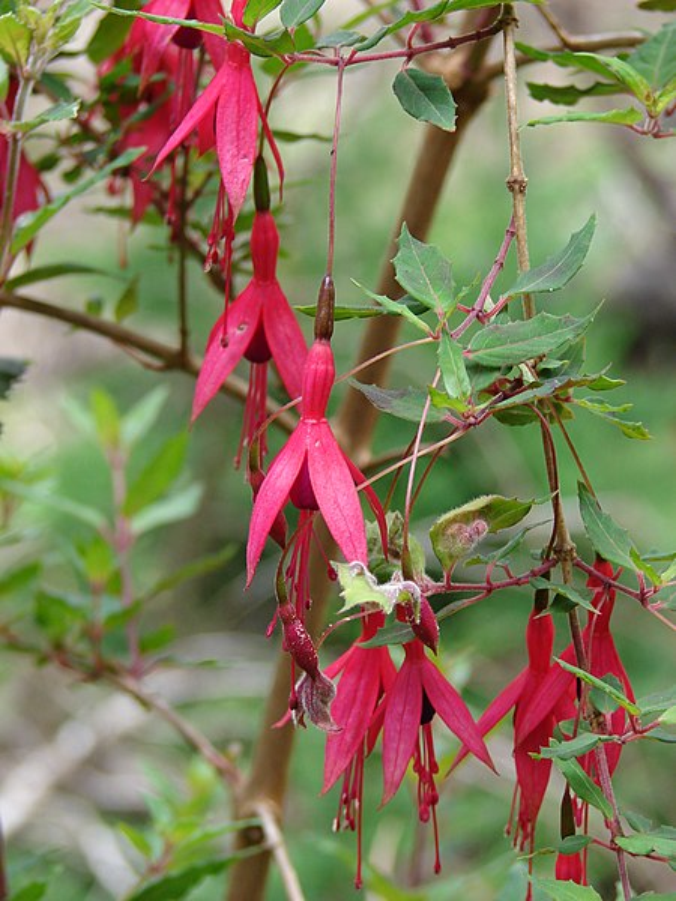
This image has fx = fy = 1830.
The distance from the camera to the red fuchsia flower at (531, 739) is 25.7 cm.
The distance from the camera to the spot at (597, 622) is 26.2 cm.
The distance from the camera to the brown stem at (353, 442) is 38.2 cm.
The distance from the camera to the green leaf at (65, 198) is 30.5 cm.
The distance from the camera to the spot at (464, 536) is 25.0 cm.
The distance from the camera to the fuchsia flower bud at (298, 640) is 23.4 cm.
